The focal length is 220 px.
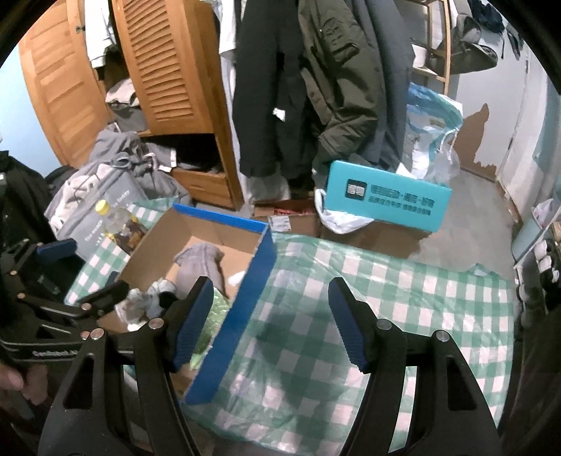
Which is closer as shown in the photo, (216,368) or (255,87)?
(216,368)

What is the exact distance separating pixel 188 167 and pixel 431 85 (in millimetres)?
1132

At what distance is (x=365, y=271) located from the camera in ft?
1.28

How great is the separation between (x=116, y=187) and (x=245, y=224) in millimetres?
530

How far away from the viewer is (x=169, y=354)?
6.3 cm

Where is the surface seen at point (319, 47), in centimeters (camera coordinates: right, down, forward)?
(12.7, -47.4, 41.7)

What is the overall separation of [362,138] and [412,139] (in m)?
0.14

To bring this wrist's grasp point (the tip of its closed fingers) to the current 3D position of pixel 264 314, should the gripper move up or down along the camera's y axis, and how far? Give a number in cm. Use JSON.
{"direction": "down", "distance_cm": 11.5}

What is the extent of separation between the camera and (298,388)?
27.2 cm

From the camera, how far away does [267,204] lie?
92.7 centimetres

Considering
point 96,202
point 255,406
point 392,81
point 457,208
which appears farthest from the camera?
point 457,208

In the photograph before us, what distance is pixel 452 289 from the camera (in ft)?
1.05

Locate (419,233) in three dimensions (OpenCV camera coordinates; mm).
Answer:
(445, 20, 544)

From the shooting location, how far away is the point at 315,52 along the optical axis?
17.07 inches

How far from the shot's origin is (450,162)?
427 mm

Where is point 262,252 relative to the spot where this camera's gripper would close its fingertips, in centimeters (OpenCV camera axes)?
(-1.7, 0.4, 21.2)

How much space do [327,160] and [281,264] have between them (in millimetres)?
278

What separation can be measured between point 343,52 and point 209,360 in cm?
61.1

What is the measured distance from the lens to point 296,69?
0.45 meters

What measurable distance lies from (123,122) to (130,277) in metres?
1.04

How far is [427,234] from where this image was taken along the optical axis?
20.83 inches

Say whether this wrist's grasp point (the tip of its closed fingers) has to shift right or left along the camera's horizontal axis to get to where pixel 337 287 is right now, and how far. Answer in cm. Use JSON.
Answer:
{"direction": "right", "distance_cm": 3.2}

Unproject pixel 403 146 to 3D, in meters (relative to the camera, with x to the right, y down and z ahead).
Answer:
(0.341, -0.209, 0.456)

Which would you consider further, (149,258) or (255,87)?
(255,87)

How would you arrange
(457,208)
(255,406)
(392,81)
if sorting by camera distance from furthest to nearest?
(457,208), (392,81), (255,406)

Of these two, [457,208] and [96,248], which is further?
[457,208]

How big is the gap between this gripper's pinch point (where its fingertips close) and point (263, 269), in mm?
245
